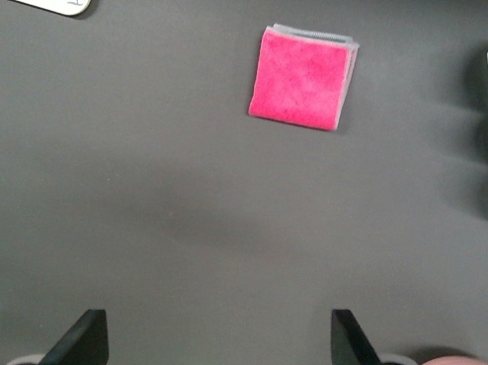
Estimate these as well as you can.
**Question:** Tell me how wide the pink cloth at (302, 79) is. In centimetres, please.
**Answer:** ~12 cm

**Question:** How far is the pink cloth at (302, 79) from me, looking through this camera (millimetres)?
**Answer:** ~503 mm

